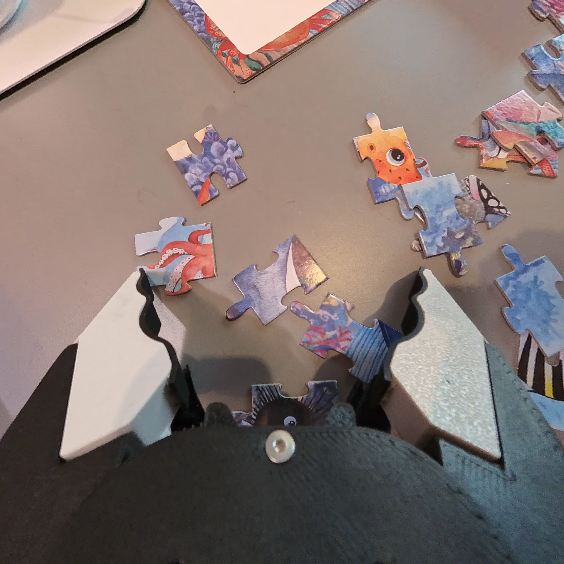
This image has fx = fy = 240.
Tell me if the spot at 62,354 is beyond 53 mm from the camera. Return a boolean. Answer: True
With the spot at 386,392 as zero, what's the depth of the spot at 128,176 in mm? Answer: 84 mm farther.
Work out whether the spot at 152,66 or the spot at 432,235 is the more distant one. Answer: Probably the spot at 152,66.
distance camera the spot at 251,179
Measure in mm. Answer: The spot at 251,179 sits about 151 mm away.
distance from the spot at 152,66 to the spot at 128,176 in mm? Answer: About 84 mm.
